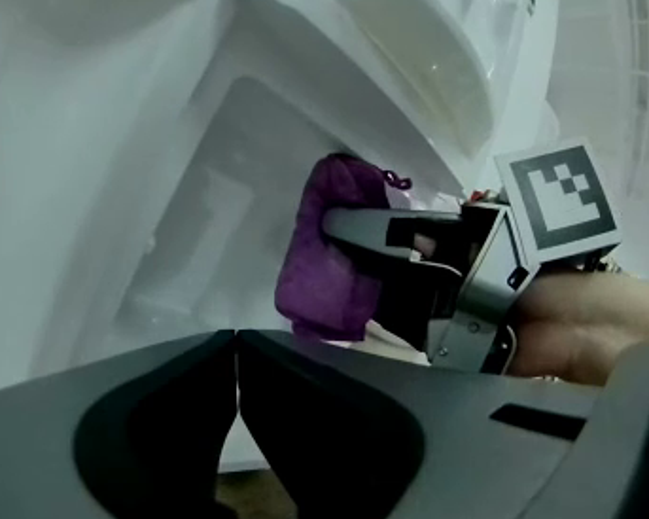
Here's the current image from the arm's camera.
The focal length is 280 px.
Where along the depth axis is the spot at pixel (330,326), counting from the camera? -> About 22.5 centimeters
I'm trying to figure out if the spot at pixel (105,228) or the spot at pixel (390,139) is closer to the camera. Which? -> The spot at pixel (105,228)
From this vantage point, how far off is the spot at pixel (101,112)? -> About 8.9 centimeters
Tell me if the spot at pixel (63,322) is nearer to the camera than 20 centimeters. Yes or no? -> Yes
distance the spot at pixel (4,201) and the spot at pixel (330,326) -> About 22.1 centimeters
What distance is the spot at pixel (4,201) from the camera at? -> About 7.4 centimeters
